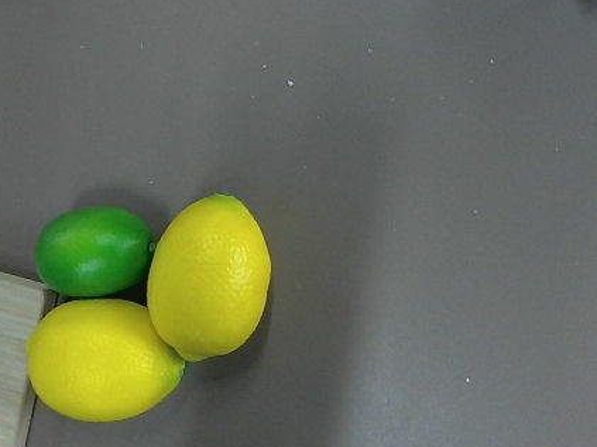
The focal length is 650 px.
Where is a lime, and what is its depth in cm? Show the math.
Pixel: (92, 251)
Edges: (35, 251), (150, 251)
Apparent size = 150 − 35 = 115 px
True size ≈ 6.5 cm
Depth = focal length × true size ÷ apparent size = 650 × 6.5 ÷ 115 = 36.7 cm
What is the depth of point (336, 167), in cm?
39.1
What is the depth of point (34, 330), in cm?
37.4
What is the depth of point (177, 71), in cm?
41.4
